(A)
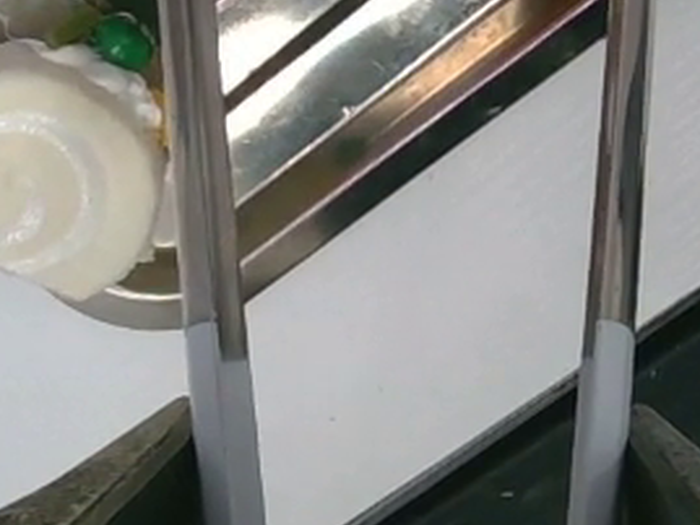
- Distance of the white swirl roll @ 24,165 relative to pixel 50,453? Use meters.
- About 0.131 m
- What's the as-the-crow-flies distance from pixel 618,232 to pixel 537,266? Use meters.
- About 0.187 m
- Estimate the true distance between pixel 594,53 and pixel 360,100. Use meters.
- About 0.060 m
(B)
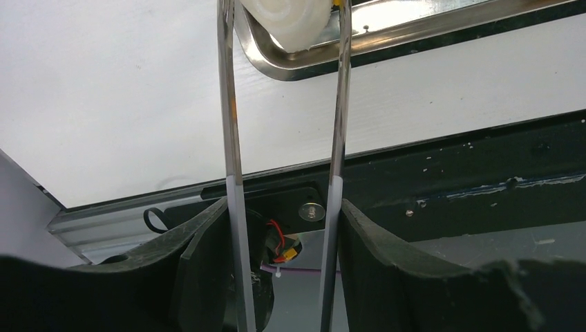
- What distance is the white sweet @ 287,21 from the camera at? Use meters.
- About 0.176 m
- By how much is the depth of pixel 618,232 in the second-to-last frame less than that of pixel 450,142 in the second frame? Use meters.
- 0.148 m
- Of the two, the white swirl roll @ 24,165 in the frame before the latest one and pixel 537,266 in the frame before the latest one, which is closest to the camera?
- The white swirl roll @ 24,165 in the frame before the latest one
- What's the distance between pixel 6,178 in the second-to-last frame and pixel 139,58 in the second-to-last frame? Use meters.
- About 0.041 m
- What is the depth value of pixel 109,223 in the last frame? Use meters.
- About 0.392 m
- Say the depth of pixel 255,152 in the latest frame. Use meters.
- About 0.304 m
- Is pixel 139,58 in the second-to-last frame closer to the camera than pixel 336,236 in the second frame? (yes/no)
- No
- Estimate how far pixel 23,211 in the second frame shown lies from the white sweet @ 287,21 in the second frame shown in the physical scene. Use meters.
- About 0.439 m
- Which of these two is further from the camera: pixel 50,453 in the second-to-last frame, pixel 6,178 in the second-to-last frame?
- Pixel 50,453 in the second-to-last frame
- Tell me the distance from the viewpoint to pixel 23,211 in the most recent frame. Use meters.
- About 0.391 m
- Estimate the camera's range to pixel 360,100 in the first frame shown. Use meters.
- About 0.285 m
